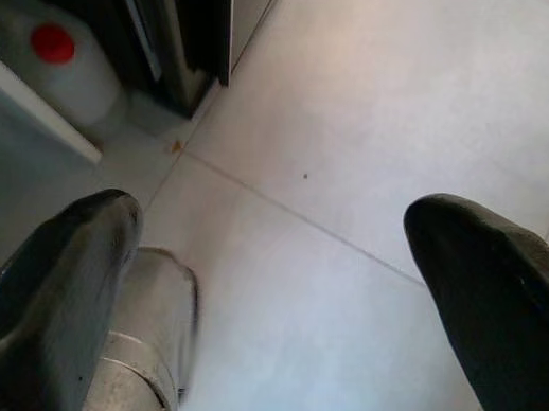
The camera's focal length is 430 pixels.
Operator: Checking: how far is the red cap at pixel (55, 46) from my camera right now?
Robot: Approximately 18.0 in.
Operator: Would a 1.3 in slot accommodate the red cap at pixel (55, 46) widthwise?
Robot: No.
